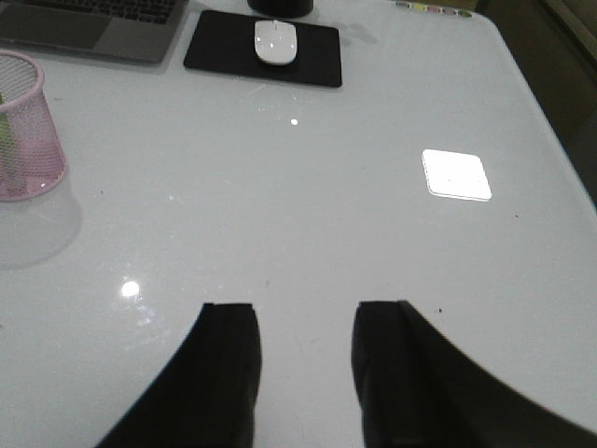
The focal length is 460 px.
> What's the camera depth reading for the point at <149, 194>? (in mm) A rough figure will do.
Around 443mm.
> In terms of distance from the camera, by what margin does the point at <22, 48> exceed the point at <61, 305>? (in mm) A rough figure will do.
Around 215mm.
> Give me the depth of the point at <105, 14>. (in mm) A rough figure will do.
Around 636mm.
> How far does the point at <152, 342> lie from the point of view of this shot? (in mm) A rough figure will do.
Around 346mm.
